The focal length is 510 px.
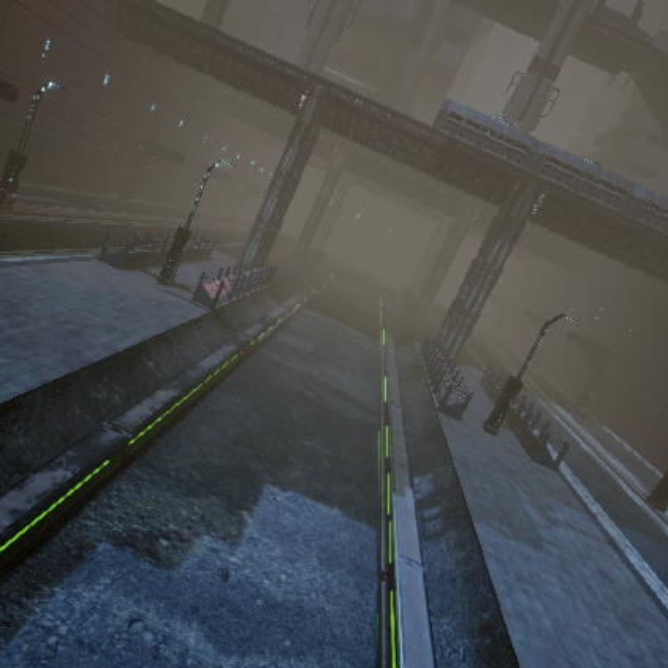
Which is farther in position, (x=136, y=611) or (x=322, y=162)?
(x=322, y=162)

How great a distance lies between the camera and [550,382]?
1769 inches

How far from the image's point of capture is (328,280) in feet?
173

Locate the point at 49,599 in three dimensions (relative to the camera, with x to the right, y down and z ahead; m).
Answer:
(-4.03, 3.76, 7.41)

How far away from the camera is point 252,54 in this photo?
29.4 meters

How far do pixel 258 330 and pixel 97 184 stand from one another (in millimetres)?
21707

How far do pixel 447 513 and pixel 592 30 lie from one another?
1619 inches

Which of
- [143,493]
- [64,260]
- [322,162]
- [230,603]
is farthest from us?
[322,162]

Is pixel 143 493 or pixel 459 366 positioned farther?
pixel 459 366

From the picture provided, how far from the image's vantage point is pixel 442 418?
2009 centimetres

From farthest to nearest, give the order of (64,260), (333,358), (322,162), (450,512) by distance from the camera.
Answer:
(322,162)
(333,358)
(64,260)
(450,512)

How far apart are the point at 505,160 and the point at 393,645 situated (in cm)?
2537

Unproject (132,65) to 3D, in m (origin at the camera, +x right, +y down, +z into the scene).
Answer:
(-13.24, -17.67, 32.93)

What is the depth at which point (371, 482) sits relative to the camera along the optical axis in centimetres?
1497

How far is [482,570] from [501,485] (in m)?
5.27

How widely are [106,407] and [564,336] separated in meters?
45.1

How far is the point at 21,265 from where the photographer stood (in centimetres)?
1619

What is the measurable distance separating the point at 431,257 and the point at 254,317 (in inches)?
1696

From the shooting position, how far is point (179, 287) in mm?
21805

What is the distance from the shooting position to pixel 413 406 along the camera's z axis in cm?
2279

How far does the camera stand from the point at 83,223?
25250 millimetres

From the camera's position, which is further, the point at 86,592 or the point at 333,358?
the point at 333,358

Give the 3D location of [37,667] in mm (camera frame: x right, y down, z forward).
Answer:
(-3684, 4134, 6513)
